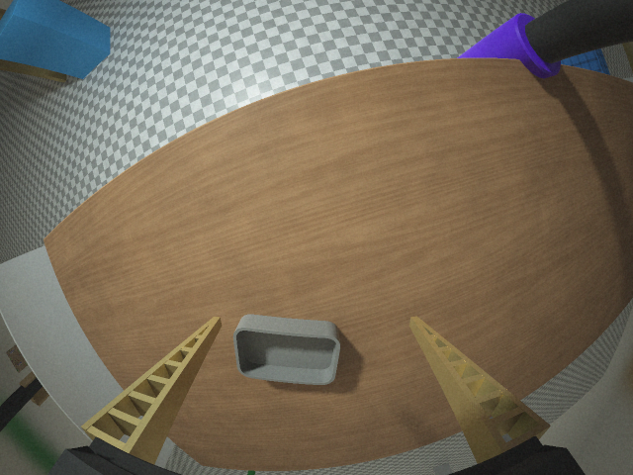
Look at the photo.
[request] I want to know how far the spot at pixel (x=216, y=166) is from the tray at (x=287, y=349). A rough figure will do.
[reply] about 8 in
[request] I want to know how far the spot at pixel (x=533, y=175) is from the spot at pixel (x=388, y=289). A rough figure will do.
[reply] about 9 in
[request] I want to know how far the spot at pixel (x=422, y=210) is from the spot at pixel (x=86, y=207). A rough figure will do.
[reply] about 16 in
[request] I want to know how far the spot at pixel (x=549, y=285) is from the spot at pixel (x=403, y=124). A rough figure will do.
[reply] about 12 in
